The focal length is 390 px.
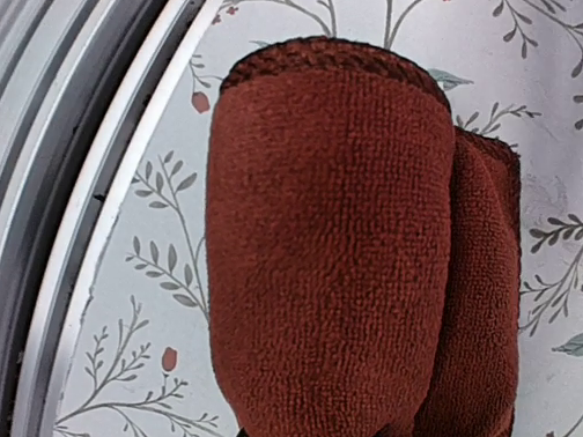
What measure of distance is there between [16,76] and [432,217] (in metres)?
0.177

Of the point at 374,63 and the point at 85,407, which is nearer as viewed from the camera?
the point at 374,63

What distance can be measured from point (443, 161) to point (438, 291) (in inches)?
1.07

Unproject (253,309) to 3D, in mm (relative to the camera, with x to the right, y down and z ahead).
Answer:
(-7, 17, 72)

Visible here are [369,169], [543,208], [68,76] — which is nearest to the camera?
[369,169]

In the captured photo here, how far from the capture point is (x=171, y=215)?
4.97 inches

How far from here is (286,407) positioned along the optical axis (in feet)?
0.227

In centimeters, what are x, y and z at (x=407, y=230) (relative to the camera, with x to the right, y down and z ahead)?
(2.2, 0.2, 7.1)

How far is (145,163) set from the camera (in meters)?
0.129

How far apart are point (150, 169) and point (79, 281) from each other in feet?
0.200

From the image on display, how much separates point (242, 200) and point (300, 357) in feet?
0.102

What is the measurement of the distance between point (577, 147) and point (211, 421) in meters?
0.160

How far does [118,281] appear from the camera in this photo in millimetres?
126

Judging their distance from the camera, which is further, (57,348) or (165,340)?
(57,348)

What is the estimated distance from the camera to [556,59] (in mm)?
118

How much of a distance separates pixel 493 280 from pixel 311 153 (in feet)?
0.201

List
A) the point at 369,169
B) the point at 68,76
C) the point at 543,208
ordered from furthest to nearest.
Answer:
1. the point at 68,76
2. the point at 543,208
3. the point at 369,169

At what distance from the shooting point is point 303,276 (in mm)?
69

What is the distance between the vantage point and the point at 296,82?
69mm

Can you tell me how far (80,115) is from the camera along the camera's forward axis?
0.149 meters

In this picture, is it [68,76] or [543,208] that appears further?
[68,76]

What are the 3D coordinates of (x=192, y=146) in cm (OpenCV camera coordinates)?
(-3.3, -2.4, 12.8)

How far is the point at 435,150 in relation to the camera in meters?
0.075
